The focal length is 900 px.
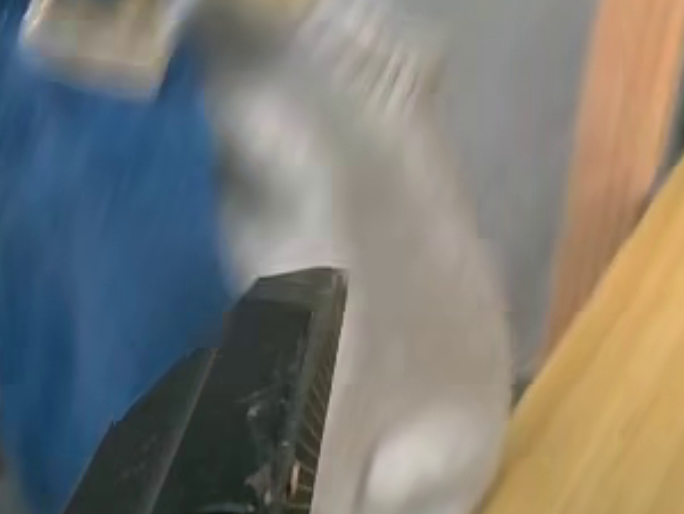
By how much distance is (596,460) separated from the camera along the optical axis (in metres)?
0.36

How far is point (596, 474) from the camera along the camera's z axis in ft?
1.17

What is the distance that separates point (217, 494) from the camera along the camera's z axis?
63 mm

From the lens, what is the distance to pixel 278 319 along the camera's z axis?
0.266ft

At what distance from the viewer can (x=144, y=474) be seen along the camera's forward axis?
6.6 cm

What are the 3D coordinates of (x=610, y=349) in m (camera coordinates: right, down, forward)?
(0.127, 0.044, 0.415)

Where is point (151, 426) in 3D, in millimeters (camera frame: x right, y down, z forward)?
(-14, 13, 70)

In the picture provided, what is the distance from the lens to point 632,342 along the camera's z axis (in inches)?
16.35

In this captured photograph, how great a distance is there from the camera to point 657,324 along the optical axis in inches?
16.65

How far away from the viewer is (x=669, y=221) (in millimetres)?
490

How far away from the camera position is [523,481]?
362 mm
